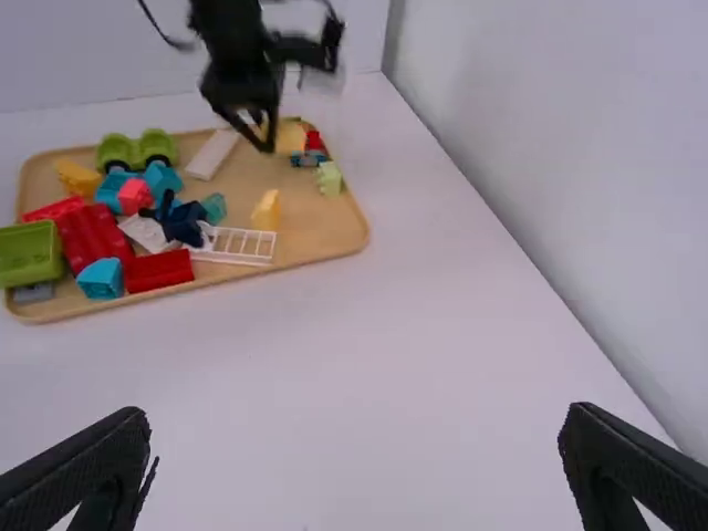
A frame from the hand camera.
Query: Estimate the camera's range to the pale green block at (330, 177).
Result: 0.539 meters
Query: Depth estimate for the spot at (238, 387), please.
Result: 0.392 meters
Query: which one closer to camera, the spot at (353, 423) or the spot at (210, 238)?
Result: The spot at (353, 423)
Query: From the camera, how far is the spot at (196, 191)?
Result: 0.541 meters
